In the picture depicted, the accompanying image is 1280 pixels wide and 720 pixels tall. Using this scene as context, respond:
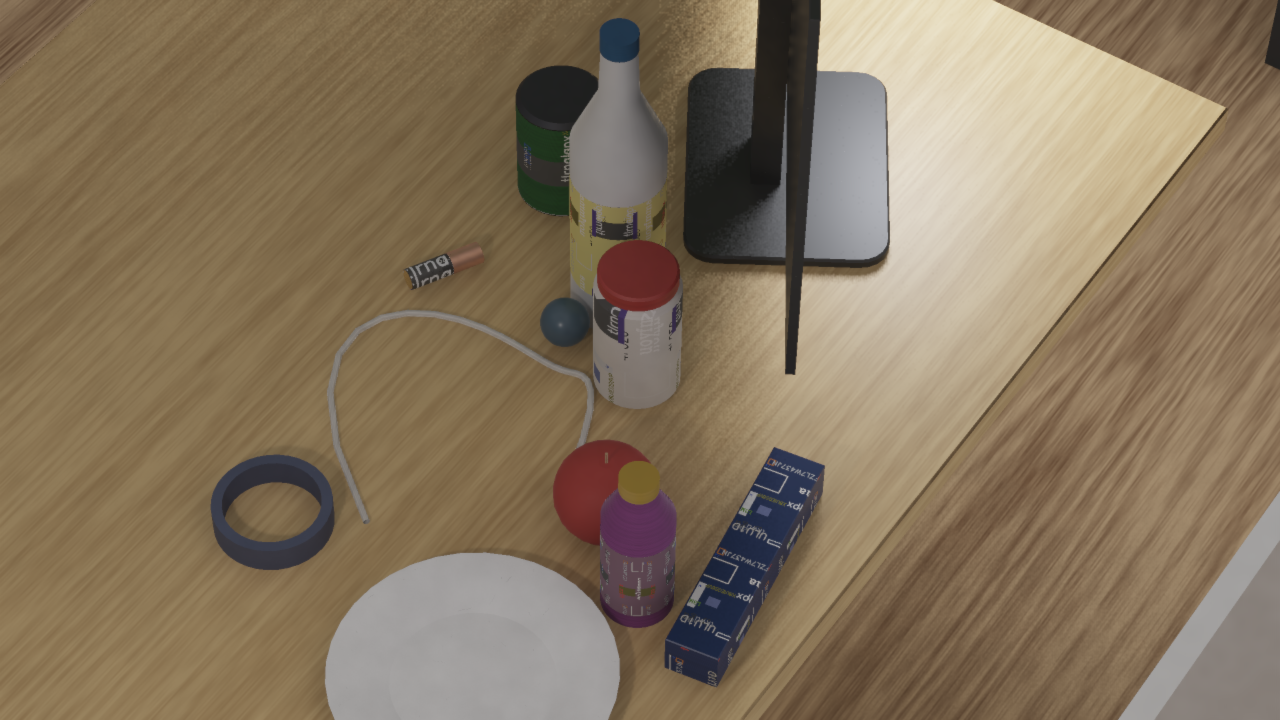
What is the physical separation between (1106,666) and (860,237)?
835 mm

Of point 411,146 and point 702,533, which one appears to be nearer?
point 702,533

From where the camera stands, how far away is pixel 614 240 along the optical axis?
8.624 ft

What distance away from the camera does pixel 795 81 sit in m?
2.537

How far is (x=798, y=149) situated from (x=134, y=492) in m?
0.595

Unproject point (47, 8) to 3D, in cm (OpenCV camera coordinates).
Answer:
(-70.8, -42.0, 403.5)

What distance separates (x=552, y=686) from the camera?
2489mm

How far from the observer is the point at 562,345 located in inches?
105.87

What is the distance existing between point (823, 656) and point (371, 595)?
3.289 feet

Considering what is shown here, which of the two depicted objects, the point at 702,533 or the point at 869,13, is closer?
the point at 702,533

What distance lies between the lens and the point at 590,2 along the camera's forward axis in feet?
9.713

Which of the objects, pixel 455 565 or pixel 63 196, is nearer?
pixel 455 565

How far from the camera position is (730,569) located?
8.263ft

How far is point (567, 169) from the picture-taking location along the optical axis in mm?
2748

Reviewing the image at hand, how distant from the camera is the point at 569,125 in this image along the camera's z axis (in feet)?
8.902

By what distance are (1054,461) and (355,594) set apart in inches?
49.21

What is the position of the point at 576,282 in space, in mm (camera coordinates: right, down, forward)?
(-51, -62, 2694)
